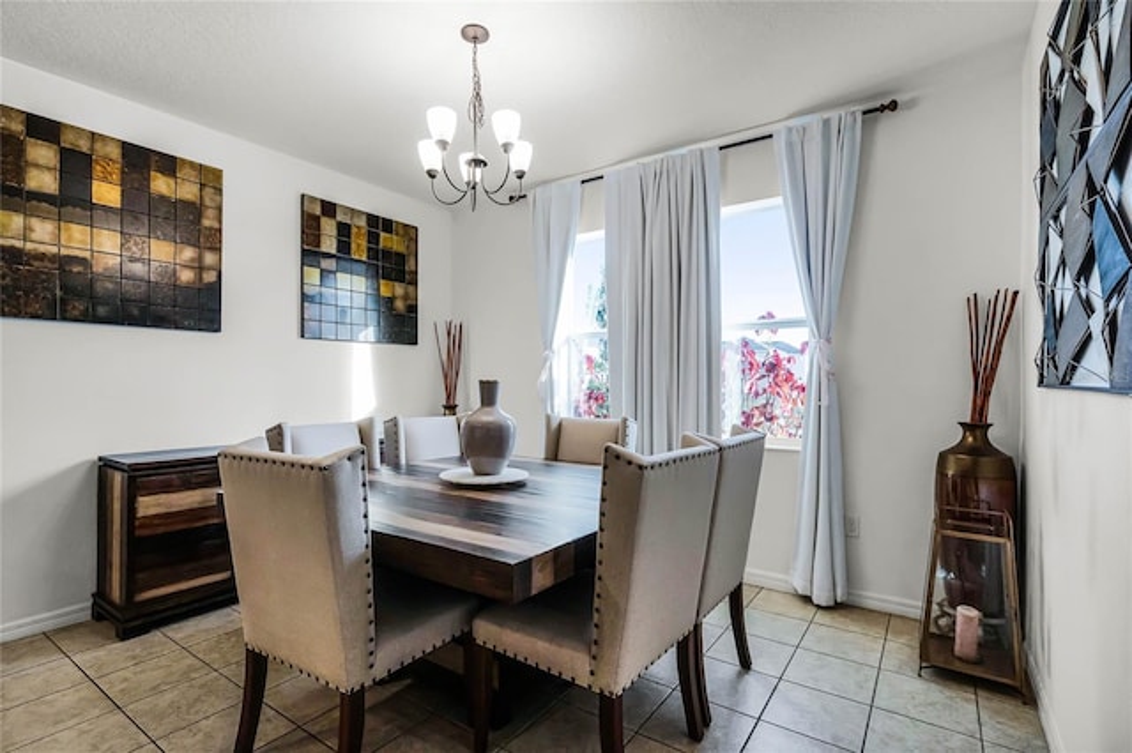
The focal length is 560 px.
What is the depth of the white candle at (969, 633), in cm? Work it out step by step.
Edges: (969, 606), (966, 661)
Physical span ≈ 21.8 cm
Apparent span = √((969 - 966)² + (661 - 606)²) = 55 px
Distance from the camera = focal length × physical span / apparent span = 560 × 21.8 / 55 = 222.0 cm
